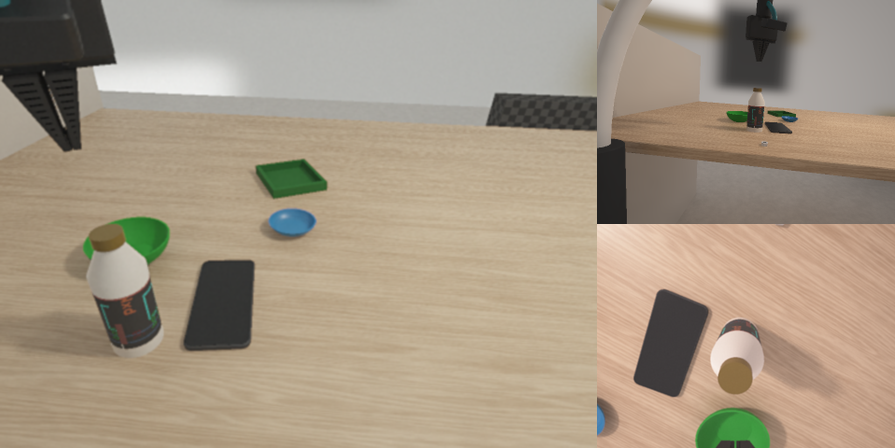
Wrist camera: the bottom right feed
Q1. Relative to the camera, is the bowl at pixel x=731, y=431 farther off than the bottle at pixel x=736, y=355?
A1. yes

Q2. How far is the phone at pixel x=670, y=342 located from the bowl at pixel x=731, y=431? Reply in plain English.
A2. The vector from the phone at pixel x=670, y=342 to the bowl at pixel x=731, y=431 has a length of 18.2 centimeters.

Q3. Need depth of the phone at pixel x=670, y=342 from the camera. Reply in plain English.
A3. The depth of the phone at pixel x=670, y=342 is 32.1 centimeters.

Q4. How far off is the surface at x=658, y=373 from whoever took this picture? Reply in plain English.
A4. Measured from the camera, the surface at x=658, y=373 is 33.3 centimeters away.

Q5. How far is the surface at x=825, y=445 from me, looking through this camera? Reply in plain English.
A5. The surface at x=825, y=445 is at a depth of 37.5 centimeters.

Q6. distance from camera to the surface at x=678, y=273? Reply in plain English.
A6. The surface at x=678, y=273 sits 30.6 centimeters from the camera.

